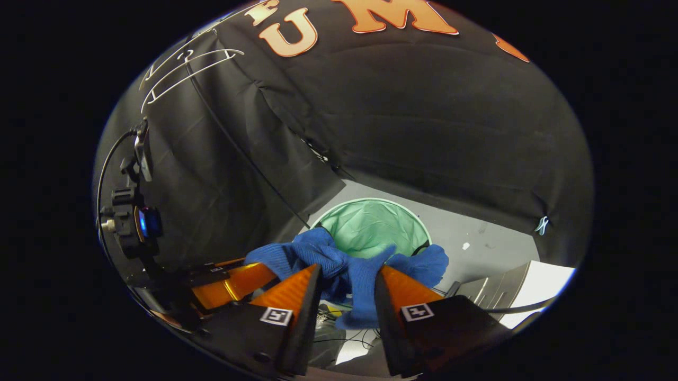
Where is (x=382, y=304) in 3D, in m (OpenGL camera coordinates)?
(0.026, -0.078, -0.083)

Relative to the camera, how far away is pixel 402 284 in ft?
0.33

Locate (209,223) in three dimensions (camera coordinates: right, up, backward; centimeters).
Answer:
(-75.5, -18.6, -74.8)

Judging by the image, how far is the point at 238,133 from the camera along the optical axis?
720 millimetres

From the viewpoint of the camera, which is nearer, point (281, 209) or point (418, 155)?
point (418, 155)

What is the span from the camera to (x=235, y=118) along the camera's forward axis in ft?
2.24

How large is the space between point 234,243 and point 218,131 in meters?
0.77

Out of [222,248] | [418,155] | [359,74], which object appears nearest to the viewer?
[359,74]

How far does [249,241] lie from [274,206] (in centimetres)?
34.4

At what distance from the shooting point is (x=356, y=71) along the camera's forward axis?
47.6cm

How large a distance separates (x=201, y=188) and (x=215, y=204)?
135 mm

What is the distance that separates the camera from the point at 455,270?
575mm

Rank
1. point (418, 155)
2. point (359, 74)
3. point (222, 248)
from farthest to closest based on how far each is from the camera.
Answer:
point (222, 248) > point (418, 155) > point (359, 74)

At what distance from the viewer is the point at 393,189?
89.8cm

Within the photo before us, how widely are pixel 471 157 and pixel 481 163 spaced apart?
0.173 feet

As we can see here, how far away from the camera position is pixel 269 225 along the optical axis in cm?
100.8

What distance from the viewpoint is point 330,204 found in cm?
103.0

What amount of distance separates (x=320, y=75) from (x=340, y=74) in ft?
0.34

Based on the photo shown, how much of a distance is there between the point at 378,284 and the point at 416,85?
633 mm

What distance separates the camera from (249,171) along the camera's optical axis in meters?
0.79

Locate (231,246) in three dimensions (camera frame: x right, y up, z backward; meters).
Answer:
(-0.722, -0.391, -0.899)

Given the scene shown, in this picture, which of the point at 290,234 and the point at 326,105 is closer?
the point at 326,105

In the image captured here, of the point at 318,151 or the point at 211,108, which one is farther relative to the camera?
the point at 318,151
